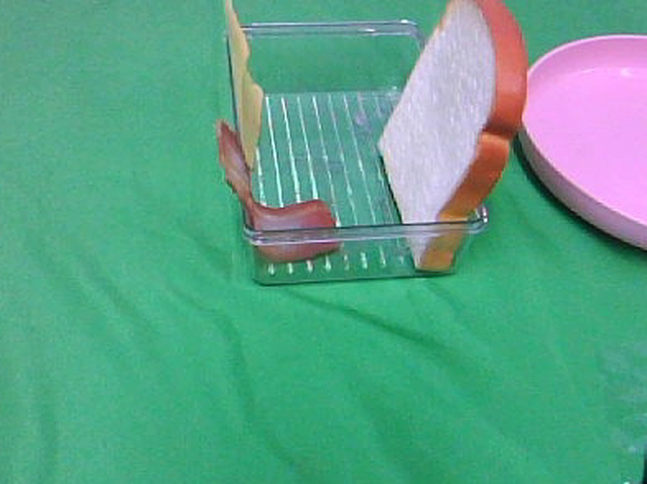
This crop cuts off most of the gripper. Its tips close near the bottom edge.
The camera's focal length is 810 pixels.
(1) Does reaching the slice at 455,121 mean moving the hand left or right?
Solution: right
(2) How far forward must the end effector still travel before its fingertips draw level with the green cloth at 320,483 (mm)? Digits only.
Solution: 221
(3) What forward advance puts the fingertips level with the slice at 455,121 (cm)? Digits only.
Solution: 32.6
